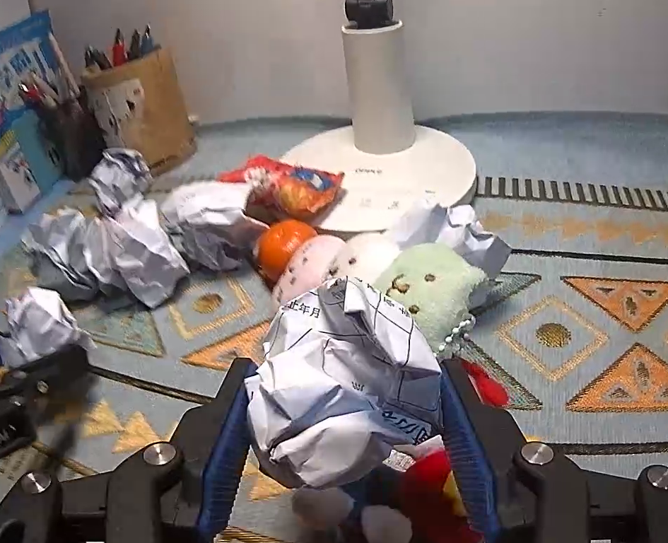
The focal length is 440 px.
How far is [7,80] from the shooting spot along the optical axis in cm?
35.4

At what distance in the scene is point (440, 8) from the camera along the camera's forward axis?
31.0 cm

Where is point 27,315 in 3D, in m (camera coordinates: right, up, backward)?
(-0.161, -0.024, -0.187)

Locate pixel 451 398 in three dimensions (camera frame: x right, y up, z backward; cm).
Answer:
(2.8, -3.0, -9.8)

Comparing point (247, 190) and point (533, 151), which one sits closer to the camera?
point (247, 190)

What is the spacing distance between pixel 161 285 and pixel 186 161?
0.207 meters

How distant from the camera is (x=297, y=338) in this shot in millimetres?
111

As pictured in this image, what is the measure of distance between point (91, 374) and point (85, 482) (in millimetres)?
189

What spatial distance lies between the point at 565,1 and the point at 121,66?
39.9 cm

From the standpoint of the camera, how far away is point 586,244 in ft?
0.816

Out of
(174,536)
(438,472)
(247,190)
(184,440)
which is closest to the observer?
(174,536)

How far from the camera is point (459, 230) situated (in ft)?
0.645

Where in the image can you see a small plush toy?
(430, 493)

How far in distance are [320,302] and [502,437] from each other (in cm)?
5.8

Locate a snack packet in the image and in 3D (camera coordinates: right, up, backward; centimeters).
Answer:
(292, 189), at (-2.6, 5.1, -26.7)

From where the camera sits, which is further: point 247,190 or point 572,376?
point 247,190

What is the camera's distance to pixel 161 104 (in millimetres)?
371

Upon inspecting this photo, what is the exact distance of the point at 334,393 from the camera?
0.100 meters

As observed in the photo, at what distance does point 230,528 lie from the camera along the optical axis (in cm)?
15.8
